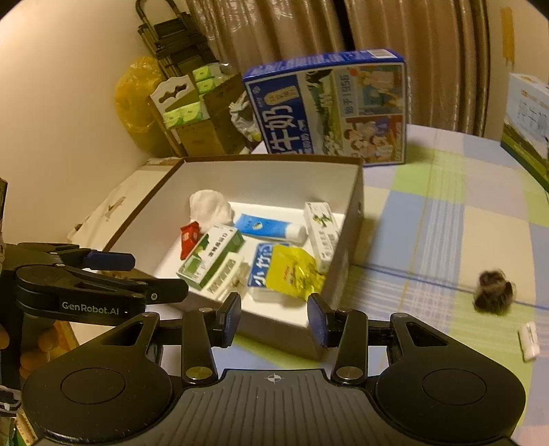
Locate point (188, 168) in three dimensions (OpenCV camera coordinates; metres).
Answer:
(-0.171, -0.135, 0.484)

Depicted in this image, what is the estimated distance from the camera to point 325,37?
1.137 m

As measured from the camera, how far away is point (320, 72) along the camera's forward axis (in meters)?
0.354

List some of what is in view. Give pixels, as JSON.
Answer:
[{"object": "dark fuzzy ball", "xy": [494, 291]}]

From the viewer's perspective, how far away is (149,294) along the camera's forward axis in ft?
0.516

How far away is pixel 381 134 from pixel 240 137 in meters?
1.046

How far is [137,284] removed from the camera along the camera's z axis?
0.147m

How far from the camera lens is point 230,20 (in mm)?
1288

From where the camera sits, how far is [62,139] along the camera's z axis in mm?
1053

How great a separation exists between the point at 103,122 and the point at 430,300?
177.7 centimetres

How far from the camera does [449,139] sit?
1.610 ft

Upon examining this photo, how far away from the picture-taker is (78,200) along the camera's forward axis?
127.2 centimetres

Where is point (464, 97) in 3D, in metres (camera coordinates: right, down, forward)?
(1.017, -0.738, 0.936)

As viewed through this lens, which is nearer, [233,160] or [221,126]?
[233,160]

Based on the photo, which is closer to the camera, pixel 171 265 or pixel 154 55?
pixel 171 265

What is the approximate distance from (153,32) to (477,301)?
6.734ft

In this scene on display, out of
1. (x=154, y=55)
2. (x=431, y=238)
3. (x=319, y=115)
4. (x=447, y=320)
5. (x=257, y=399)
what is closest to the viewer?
(x=257, y=399)

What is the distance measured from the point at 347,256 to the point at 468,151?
1.482 feet
